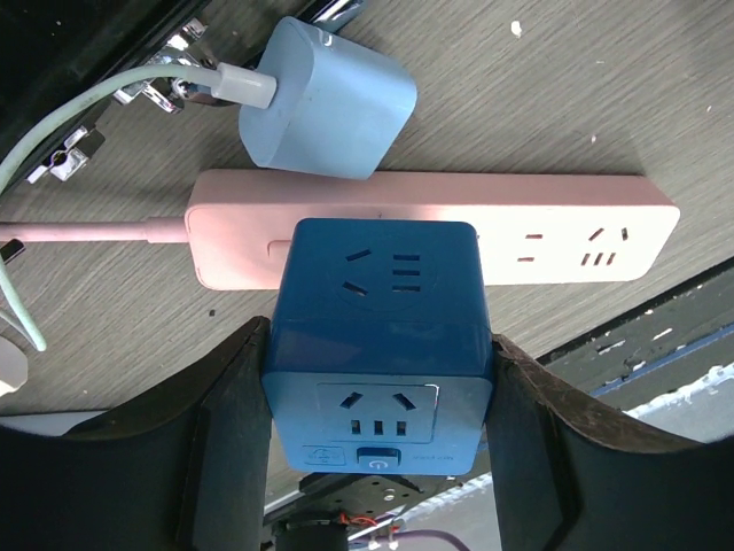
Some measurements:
the dark blue cube socket adapter physical width: 5.5cm.
camera depth of the light-blue charger at (329, 125): 15.2cm.
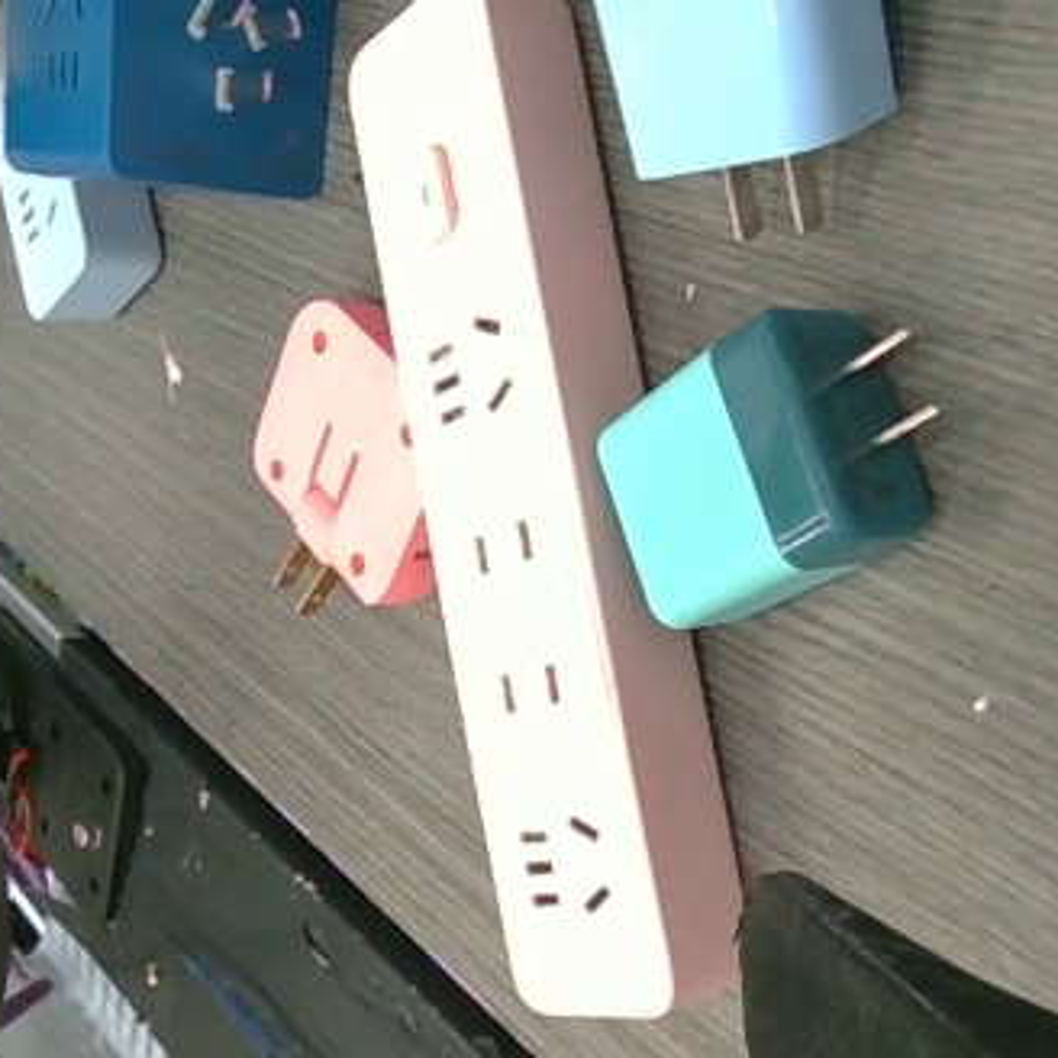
the teal plug at (756, 462) physical width: 5.0cm.
camera depth of the teal plug at (756, 462): 22.5cm.
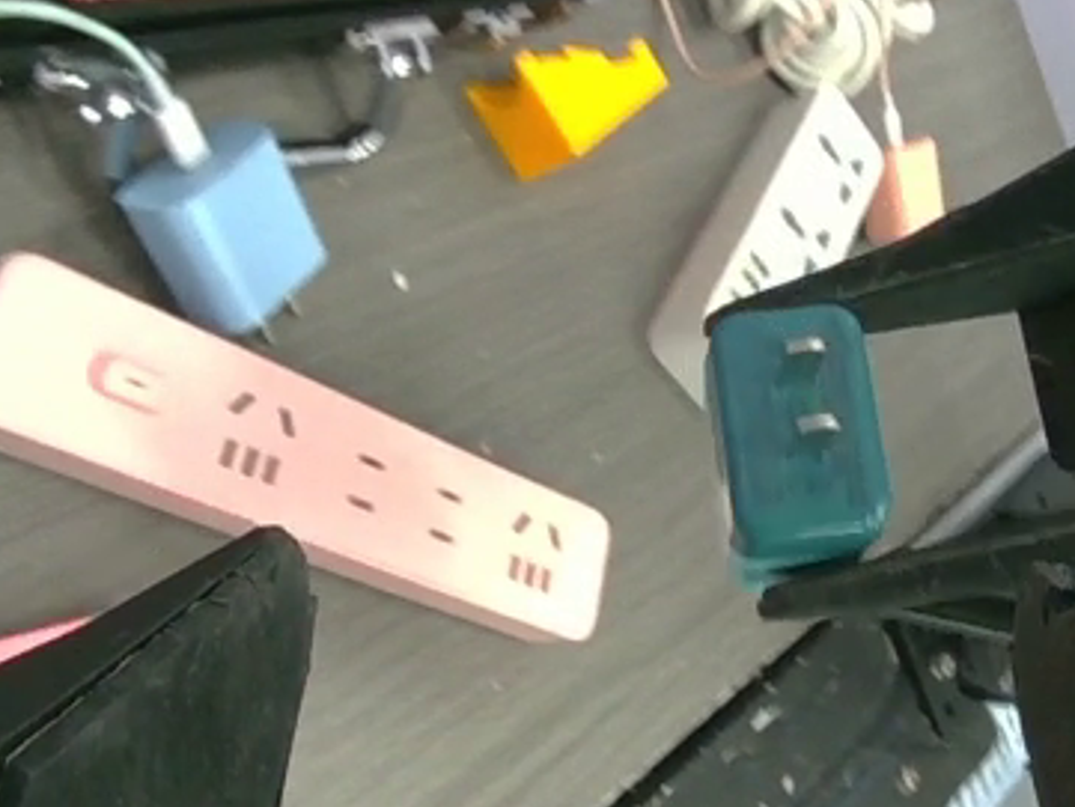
the blue cube socket at (787, 364) physical width: 2.7cm.
camera depth of the blue cube socket at (787, 364): 21.8cm.
